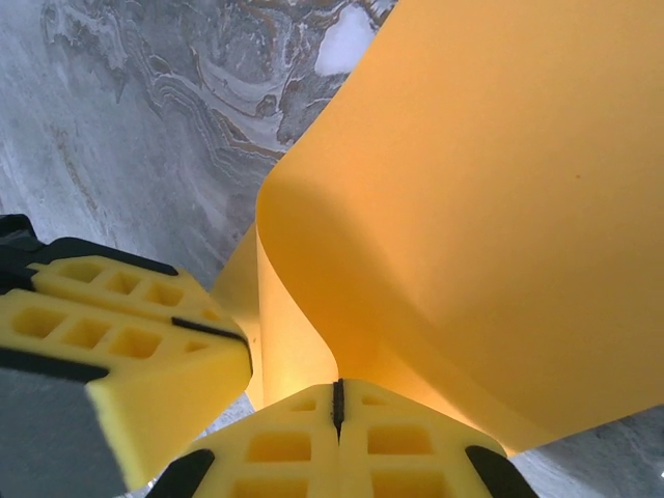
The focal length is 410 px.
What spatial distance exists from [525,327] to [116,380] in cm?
9.0

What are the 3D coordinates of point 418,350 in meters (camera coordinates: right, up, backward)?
(0.022, -0.026, -0.103)

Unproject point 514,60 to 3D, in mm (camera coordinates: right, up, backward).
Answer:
(35, 37, -79)

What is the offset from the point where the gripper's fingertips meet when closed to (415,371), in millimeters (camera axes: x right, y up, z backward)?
(20, 4, -11)

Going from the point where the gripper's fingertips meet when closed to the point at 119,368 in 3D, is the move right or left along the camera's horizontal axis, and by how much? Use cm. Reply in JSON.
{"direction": "left", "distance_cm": 5.0}

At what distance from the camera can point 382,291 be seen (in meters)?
0.107

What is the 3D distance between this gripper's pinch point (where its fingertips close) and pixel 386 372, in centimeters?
2.0

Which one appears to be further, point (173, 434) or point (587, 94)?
point (173, 434)

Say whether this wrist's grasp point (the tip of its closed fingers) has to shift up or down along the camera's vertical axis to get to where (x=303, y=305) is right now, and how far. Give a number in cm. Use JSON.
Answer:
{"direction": "up", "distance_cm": 2.0}

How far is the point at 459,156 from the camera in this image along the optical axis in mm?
89

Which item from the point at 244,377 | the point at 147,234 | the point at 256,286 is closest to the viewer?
the point at 244,377

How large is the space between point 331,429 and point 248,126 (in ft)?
0.322

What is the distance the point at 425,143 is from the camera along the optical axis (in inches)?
3.67

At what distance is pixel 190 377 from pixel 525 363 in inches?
3.10

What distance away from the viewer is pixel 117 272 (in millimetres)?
123

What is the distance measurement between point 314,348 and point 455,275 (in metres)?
0.038

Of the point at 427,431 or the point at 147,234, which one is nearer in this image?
the point at 427,431

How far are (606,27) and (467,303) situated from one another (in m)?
0.058

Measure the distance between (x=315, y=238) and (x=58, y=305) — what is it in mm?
69

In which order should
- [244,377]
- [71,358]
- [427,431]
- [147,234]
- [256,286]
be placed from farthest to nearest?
[147,234], [256,286], [244,377], [71,358], [427,431]

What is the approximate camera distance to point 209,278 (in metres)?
0.163

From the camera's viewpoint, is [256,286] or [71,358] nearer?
[71,358]

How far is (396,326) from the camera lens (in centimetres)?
10.6

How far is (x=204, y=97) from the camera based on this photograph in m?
0.144

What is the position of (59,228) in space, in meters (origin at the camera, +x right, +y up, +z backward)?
(-0.184, 0.014, -0.270)

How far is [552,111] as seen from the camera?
0.250 feet

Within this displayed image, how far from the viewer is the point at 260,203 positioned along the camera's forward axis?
124 mm
